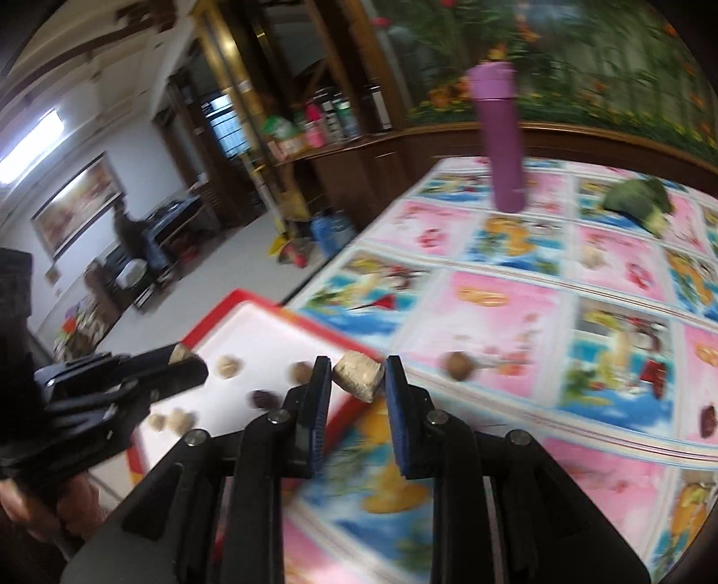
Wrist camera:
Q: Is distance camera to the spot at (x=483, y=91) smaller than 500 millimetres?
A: Yes
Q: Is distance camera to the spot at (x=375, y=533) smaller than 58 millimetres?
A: No
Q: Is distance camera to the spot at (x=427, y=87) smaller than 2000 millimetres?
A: Yes
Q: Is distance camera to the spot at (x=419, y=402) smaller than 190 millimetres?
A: Yes
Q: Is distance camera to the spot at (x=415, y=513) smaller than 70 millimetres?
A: No
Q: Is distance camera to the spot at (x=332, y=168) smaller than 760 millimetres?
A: No
